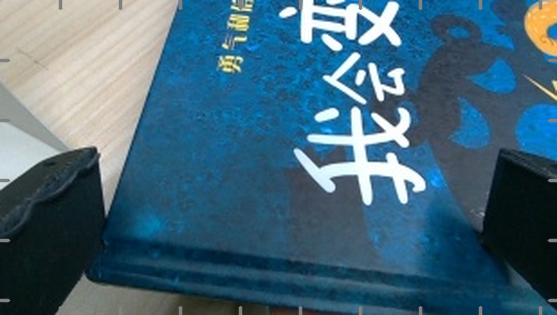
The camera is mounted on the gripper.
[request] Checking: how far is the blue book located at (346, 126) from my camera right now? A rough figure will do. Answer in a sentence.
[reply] The blue book located at (346, 126) sits about 0.10m away.
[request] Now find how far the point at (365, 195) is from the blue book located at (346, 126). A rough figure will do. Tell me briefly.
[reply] Somewhere around 0.02m.
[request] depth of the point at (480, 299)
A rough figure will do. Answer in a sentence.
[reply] It's about 0.09m away.
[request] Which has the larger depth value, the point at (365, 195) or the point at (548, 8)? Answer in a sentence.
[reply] The point at (548, 8) is further away.
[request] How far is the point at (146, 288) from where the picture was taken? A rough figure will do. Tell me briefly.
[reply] Maybe 0.09m.
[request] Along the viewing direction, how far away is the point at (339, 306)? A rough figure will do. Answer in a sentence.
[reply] I'd estimate 0.08m.
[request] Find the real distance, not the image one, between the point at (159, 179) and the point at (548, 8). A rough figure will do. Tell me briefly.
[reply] About 0.15m, straight-line.
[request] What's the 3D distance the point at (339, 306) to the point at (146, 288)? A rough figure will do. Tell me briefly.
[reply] Straight line: 0.04m.
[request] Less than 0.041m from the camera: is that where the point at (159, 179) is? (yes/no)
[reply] No.
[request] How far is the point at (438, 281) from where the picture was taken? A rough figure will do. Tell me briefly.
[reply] 0.09m.
